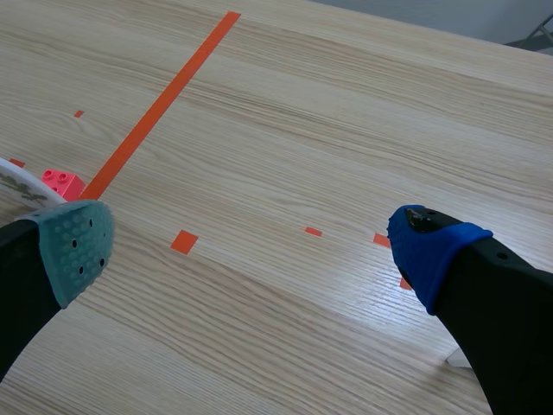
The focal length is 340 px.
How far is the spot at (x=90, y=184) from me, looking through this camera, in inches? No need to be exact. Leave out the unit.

13

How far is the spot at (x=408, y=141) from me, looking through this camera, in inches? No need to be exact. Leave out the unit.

14

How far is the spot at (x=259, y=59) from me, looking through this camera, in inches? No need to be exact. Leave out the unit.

17

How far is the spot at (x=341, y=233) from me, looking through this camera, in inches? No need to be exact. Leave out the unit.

12

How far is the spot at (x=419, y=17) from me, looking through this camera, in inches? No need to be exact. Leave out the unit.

47

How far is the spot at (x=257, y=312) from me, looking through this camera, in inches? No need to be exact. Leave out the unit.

11

